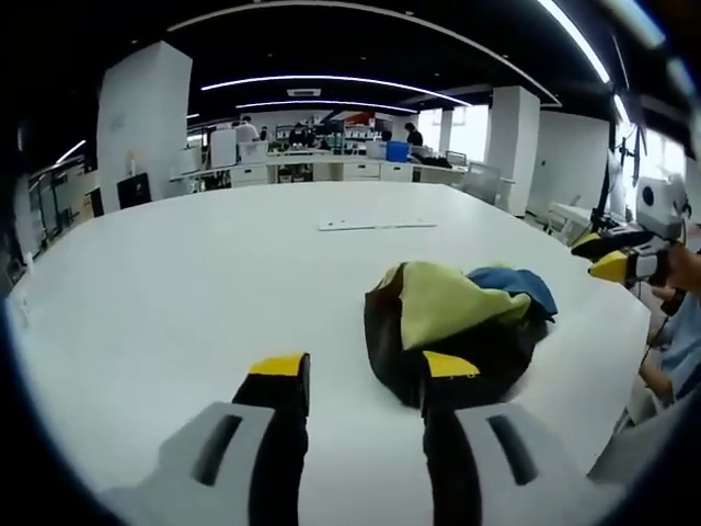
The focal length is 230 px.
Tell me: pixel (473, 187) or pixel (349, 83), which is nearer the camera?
pixel (473, 187)
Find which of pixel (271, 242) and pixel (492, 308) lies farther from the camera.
pixel (271, 242)
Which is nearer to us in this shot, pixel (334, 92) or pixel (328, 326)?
pixel (328, 326)
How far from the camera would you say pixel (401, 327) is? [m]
0.187 metres
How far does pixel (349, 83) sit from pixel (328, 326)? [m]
6.487 metres
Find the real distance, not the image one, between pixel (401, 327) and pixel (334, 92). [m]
7.113 metres
